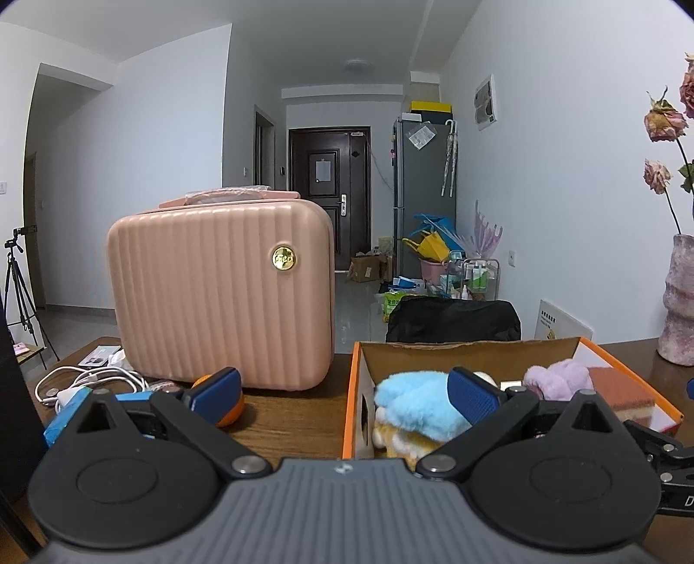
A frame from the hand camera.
What distance separates the box at (354,398) from the camera? Answer in a sentence.
From the lens, the box at (354,398) is about 10.6 inches away.

Estimate the depth separation of the spot at (417,74) relative to the spot at (260,268). Answer in a sentence.
The spot at (417,74) sits deeper in the scene than the spot at (260,268), by 105.3 inches.

Work out how far the box at (354,398) is from the pink hard case at (221,295). Answer in a sentence.
In the real scene, the box at (354,398) and the pink hard case at (221,295) are separated by 7.6 inches, point to point.

